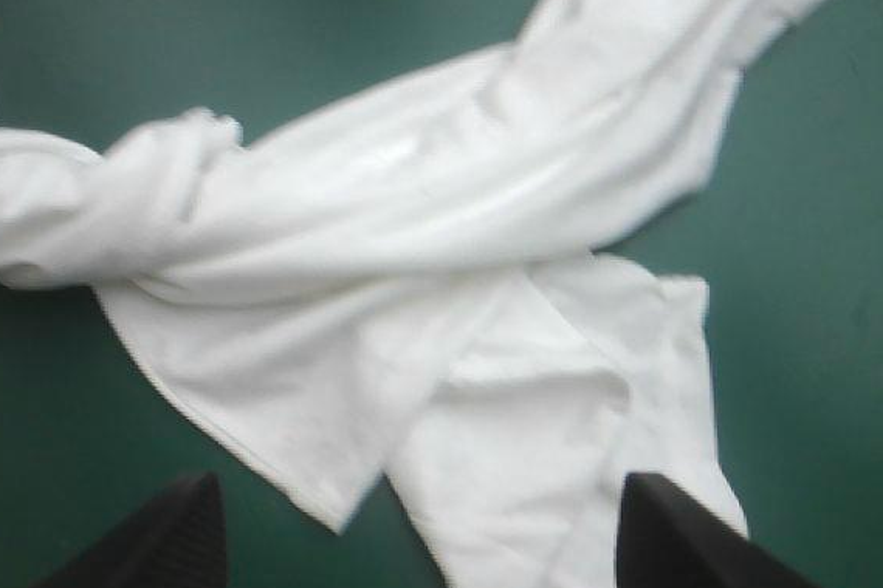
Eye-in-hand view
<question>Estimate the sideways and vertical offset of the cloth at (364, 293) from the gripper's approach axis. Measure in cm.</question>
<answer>Move the gripper 2.4 cm to the left and 3.9 cm down.</answer>
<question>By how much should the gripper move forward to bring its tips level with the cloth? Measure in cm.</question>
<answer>Around 23.4 cm forward.</answer>
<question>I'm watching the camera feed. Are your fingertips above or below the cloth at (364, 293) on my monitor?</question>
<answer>In the photo, the fingertips are below the cloth at (364, 293).</answer>
